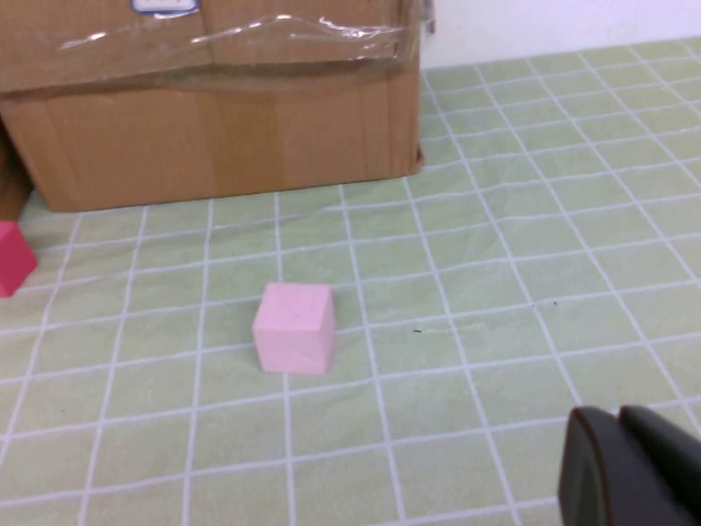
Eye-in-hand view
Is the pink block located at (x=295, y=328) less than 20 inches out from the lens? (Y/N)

Y

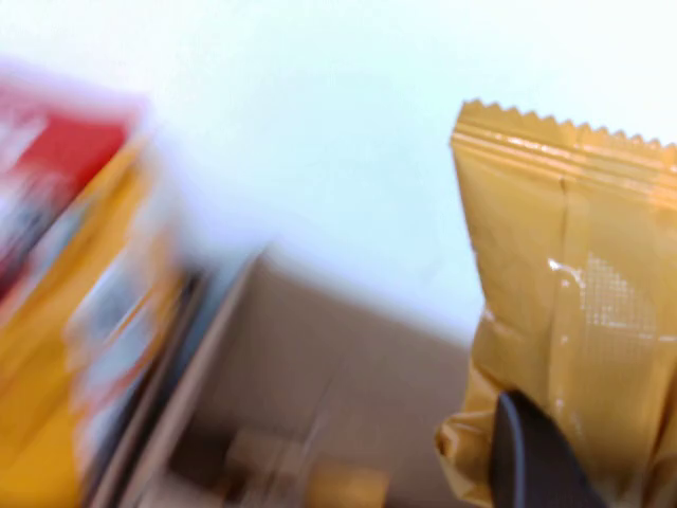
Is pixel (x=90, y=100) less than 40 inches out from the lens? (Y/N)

Y

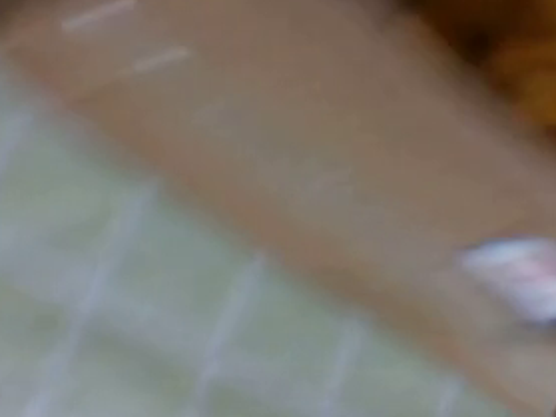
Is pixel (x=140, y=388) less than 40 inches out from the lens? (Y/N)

Y

